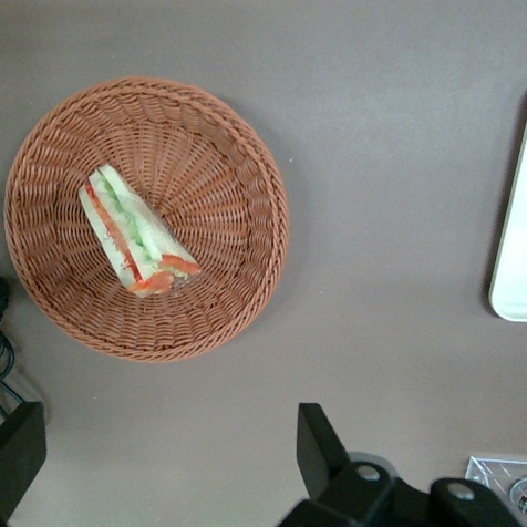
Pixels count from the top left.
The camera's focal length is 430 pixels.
Input: If the two vertical halves of the frame changed places, would the sandwich be found to the left of the centre line?
Output: No.
Input: Is the sandwich neither left of the centre nor in the exact middle of the photo?
Output: No.
